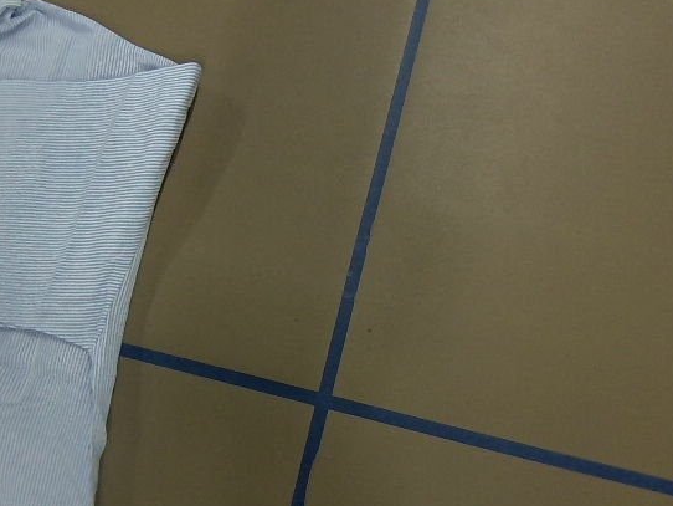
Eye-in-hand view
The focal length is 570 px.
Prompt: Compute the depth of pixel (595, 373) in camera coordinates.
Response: 41.6 cm from the camera.

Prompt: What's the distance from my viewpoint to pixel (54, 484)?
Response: Somewhere near 39.8 cm.

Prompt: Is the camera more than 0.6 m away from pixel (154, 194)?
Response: Nope.

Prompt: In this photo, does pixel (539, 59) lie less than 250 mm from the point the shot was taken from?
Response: Nope.

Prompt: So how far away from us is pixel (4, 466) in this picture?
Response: Depth: 39.9 cm.

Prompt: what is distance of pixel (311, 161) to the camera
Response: Depth: 44.6 cm.

